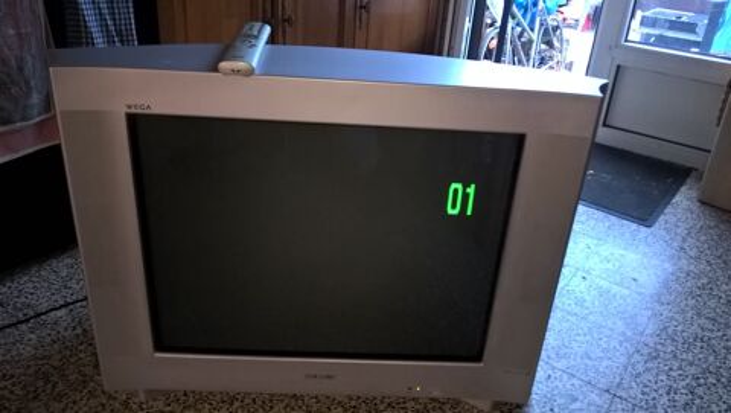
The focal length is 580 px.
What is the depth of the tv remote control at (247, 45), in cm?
86.3
